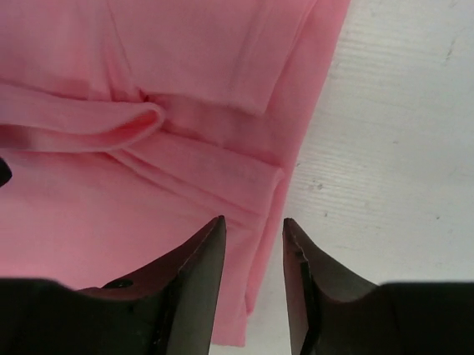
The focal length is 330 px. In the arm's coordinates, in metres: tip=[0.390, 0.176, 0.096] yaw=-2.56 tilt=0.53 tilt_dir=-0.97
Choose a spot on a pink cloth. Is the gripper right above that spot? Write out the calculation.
Pink cloth: at (156, 103)
Going straight down, the gripper lands at: (258, 181)
Gap right in the picture ~ -0.062 m
Gap up in the picture ~ 0.048 m
Picture right, in the arm's axes = (cos(yaw), sin(yaw)) = (cos(-2.56), sin(-2.56)) = (-0.836, -0.549)
Picture up, in the arm's axes = (-sin(yaw), cos(yaw)) = (0.549, -0.836)
Move = gap right * picture right + gap up * picture up = -0.062 * (-0.836, -0.549) + 0.048 * (0.549, -0.836) = (0.078, -0.006) m
New position = tip + move = (0.390, 0.176) + (0.078, -0.006) = (0.468, 0.170) m
Distance to move = sqrt(0.078**2 + (-0.006)**2) = 0.078 m
Lined up (within 0.02 m)? 0.078 >= 0.02, so no
